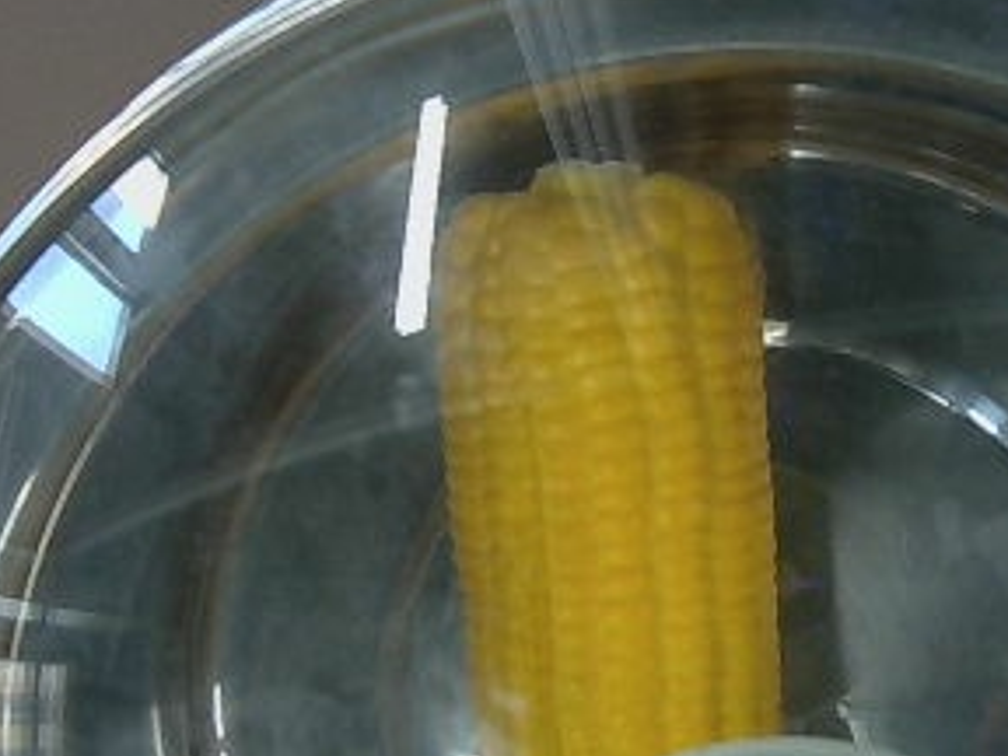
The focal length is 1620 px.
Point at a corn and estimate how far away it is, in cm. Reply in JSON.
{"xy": [603, 288], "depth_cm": 22.4}
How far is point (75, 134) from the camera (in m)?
0.324
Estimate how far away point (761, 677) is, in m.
0.237
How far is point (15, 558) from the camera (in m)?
0.210
